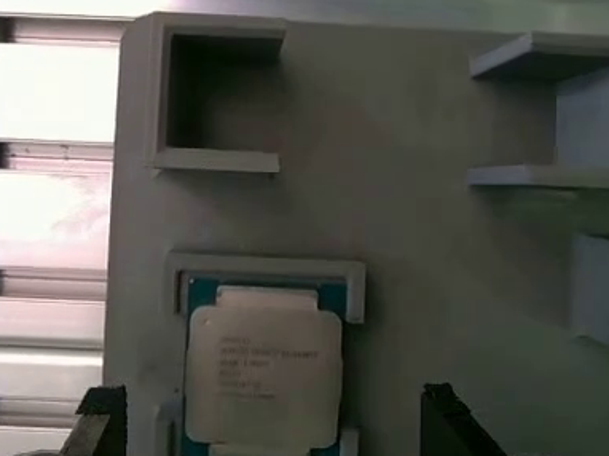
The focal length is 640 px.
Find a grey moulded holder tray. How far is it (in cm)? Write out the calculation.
Pixel: (600, 78)
Endpoints: (562, 187), (566, 36)
Size in the image = √((566 − 562)² + (187 − 36)²) = 151 px
Real size ≈ 3.8 cm
Depth = focal length × real size ÷ size in the image = 640 × 3.8 ÷ 151 = 16.1 cm
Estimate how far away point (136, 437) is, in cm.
18.7
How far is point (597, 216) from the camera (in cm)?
19.4
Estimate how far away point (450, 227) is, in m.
0.193
